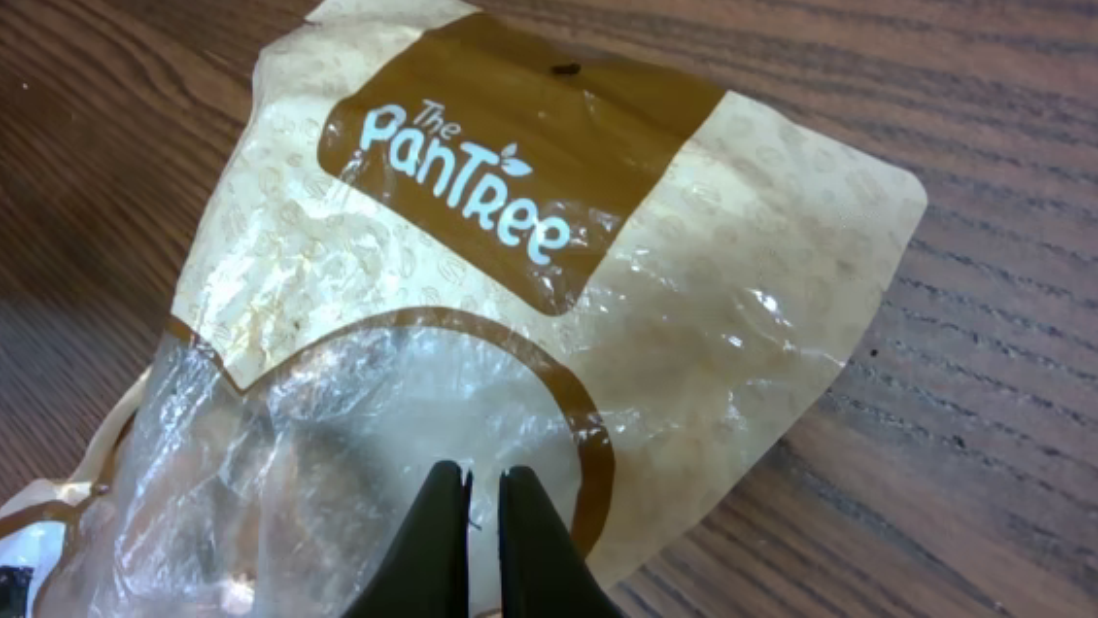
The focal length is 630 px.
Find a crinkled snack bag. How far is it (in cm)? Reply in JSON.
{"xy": [543, 261], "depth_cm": 12.4}
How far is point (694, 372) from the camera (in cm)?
11.4
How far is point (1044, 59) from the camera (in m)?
0.123
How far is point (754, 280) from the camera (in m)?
0.113
